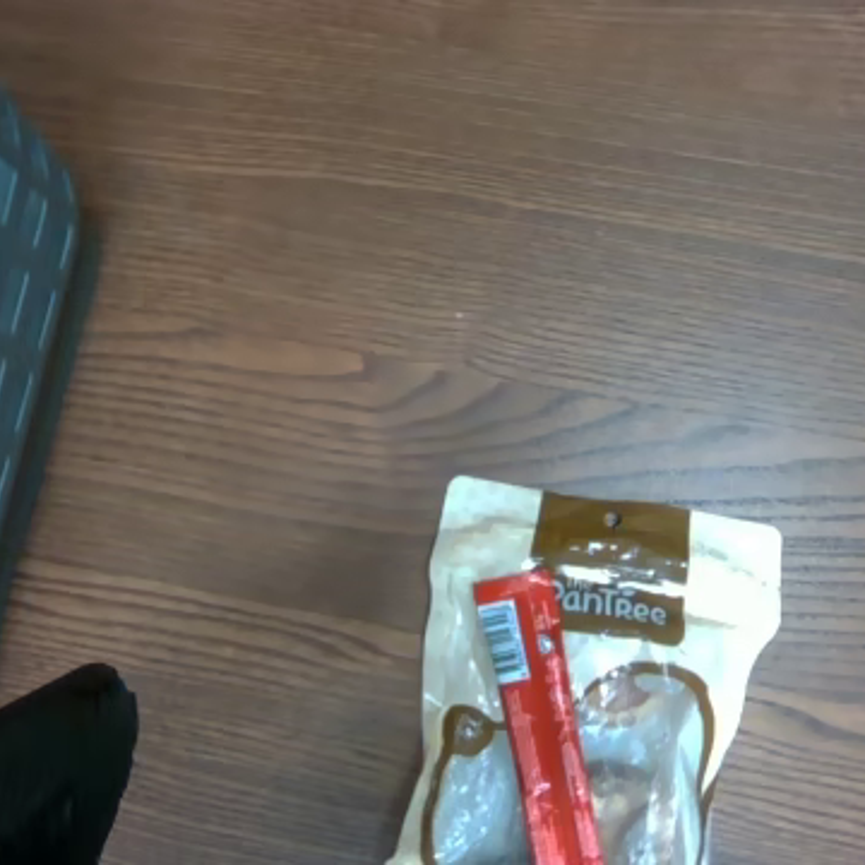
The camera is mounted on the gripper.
Q: How far am I from the snack bag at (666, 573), measured at the fingertips?
A: Approximately 25.5 cm.
